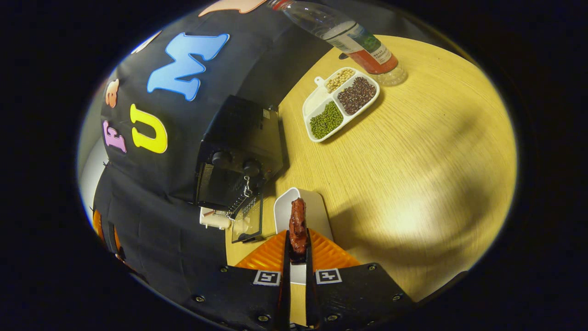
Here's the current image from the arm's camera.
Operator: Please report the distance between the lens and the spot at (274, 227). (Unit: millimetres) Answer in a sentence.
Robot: From the lens, the spot at (274, 227) is about 301 millimeters away.
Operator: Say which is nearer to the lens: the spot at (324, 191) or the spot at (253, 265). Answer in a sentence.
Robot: Of the two, the spot at (324, 191) and the spot at (253, 265), the one nearest the camera is the spot at (253, 265).
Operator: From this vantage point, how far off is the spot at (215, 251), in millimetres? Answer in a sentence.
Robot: In camera coordinates, the spot at (215, 251) has a depth of 983 millimeters.
